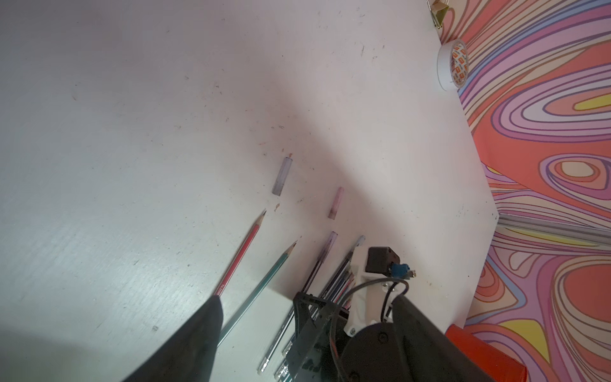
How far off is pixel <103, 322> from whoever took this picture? Approximately 18.6 centimetres.
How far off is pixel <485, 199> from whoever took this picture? Approximately 68.8 centimetres.
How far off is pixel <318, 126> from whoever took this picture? Approximately 29.3 centimetres.
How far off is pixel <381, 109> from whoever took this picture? Approximately 36.4 centimetres.
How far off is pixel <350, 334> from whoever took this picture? Approximately 21.1 centimetres.
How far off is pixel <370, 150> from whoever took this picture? Approximately 35.7 centimetres.
